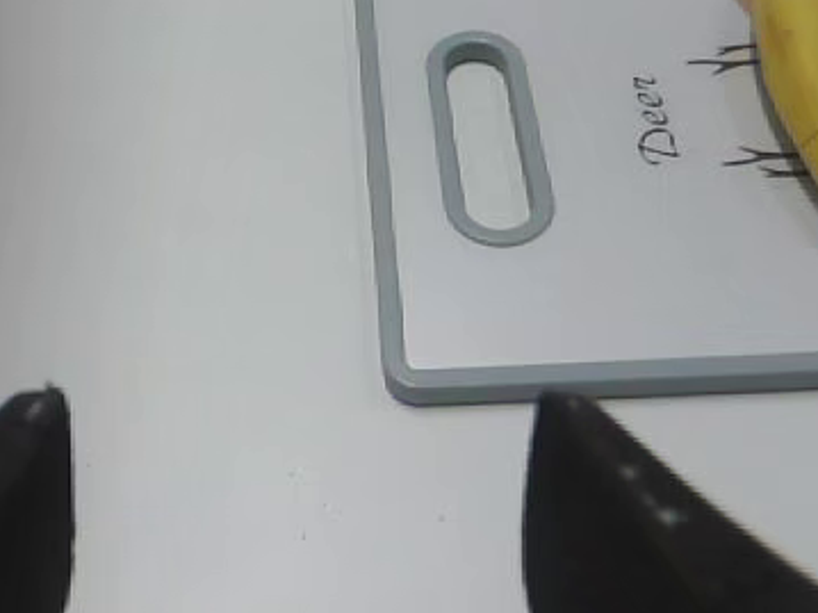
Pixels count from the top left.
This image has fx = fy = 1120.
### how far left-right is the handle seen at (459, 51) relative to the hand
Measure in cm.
7.4 right

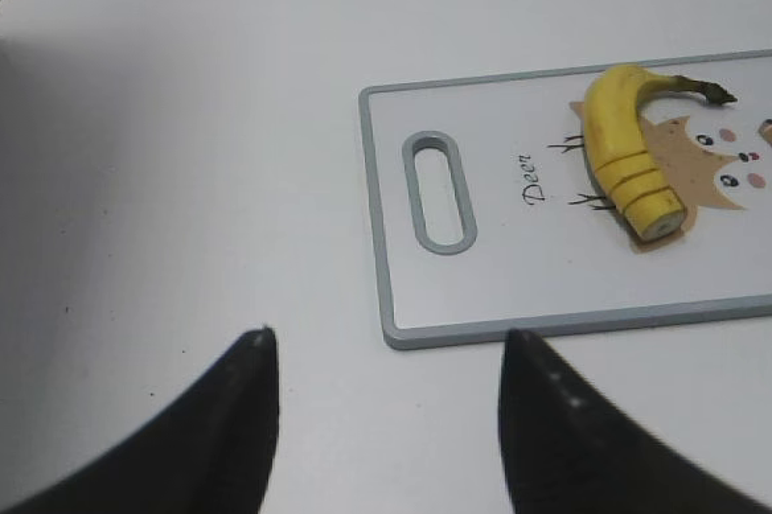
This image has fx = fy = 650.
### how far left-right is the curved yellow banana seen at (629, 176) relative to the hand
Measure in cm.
15.6 right

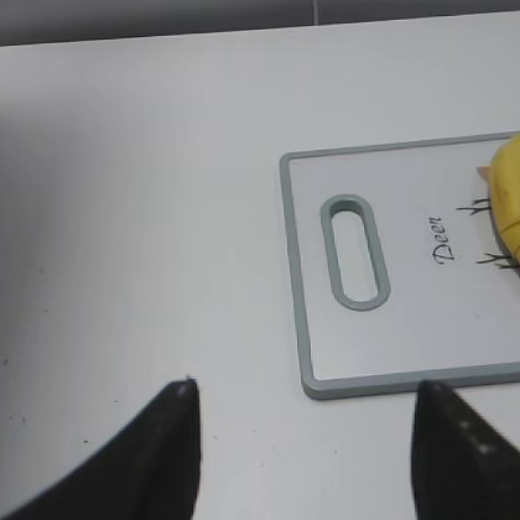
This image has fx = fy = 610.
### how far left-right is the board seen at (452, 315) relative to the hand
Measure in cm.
10.2 right

